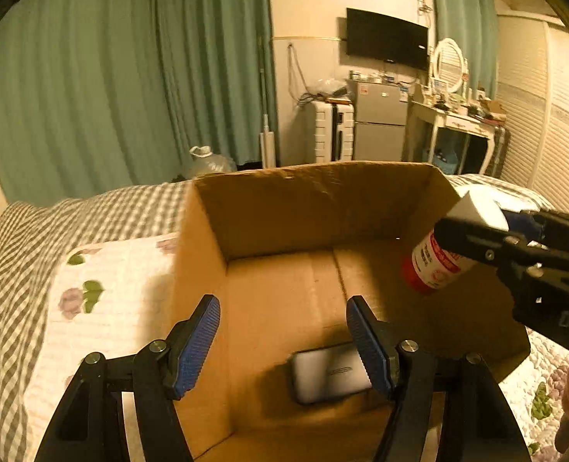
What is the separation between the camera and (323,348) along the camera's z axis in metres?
0.161

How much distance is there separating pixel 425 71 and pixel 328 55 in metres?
0.856

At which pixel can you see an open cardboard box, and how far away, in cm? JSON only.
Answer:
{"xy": [198, 251], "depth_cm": 15.8}

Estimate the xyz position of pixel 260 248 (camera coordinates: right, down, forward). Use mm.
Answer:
(-24, 18, 240)

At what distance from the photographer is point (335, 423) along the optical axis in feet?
0.455

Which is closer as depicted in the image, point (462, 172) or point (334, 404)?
point (334, 404)

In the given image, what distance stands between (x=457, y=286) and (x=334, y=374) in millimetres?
131

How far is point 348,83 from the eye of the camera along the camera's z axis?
140.4cm

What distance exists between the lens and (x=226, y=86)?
5.389ft

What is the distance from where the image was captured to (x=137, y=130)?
125.9 cm

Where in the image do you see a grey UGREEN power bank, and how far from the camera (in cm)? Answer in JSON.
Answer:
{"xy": [331, 372], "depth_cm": 14.7}

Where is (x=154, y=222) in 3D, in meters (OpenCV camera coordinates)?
(-0.184, -0.013, 0.303)

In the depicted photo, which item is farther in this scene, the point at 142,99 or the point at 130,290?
the point at 142,99

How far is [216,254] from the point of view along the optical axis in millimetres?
208

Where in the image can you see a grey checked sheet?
[16,244]

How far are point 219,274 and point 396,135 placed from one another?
1744mm

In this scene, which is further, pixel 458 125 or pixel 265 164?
pixel 265 164

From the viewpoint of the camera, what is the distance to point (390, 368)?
0.064 m

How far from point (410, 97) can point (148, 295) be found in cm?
217.5

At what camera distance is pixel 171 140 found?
178.7cm
